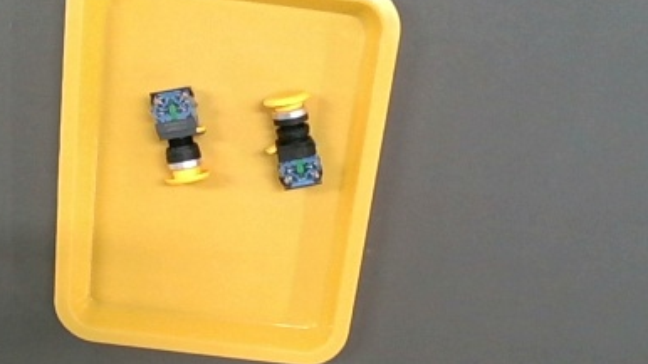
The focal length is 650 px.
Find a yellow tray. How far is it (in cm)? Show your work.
Position in the image: (224, 265)
Edges: (61, 141), (373, 178)
Apparent size = √((373 - 61)² + (178 - 141)²) = 314 px
True size ≈ 26.4 cm
Depth = focal length · true size / apparent size = 650 · 26.4 / 314 = 54.6 cm
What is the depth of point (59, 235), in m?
0.569
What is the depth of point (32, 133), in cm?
57.1
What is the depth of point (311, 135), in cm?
56.7
